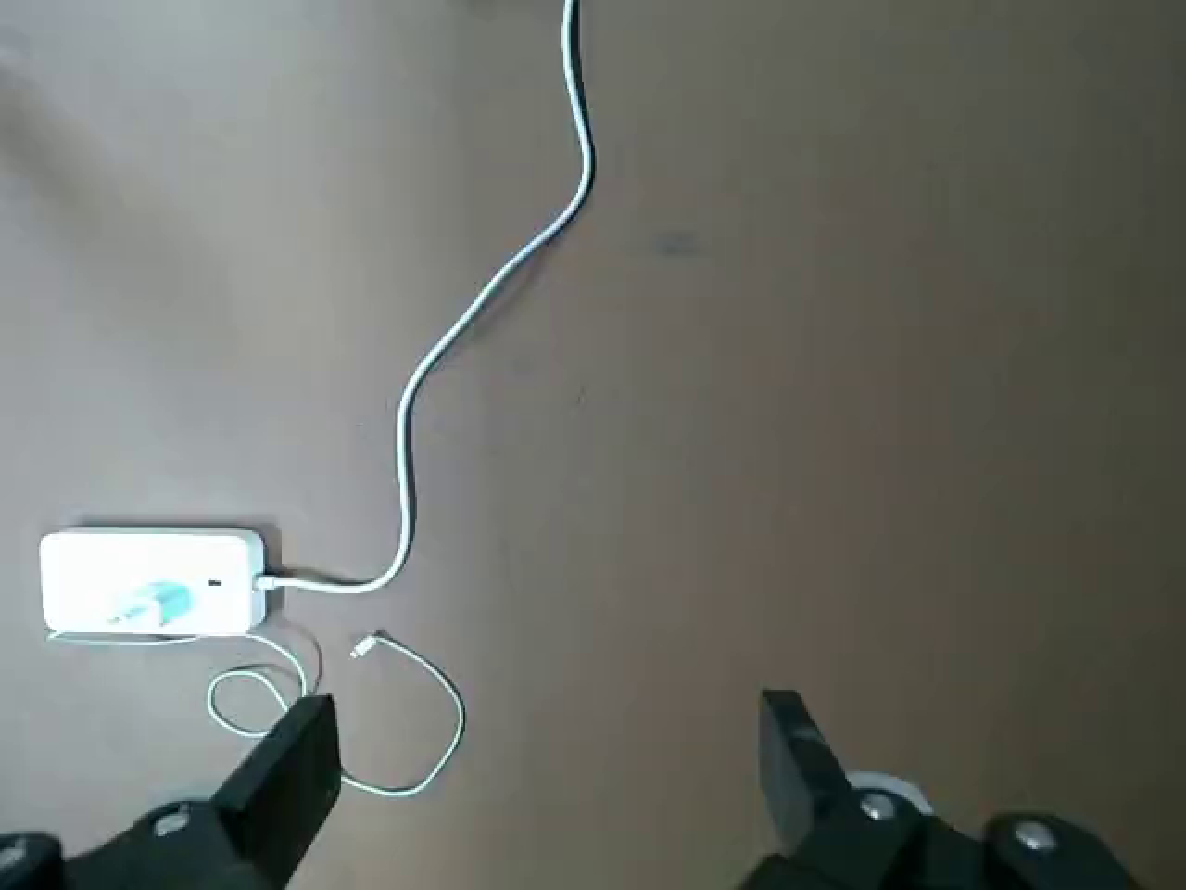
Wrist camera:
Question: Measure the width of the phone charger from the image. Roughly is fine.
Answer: 92 millimetres

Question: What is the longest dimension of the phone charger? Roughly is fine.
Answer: 186 millimetres

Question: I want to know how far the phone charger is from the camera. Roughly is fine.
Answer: 609 millimetres

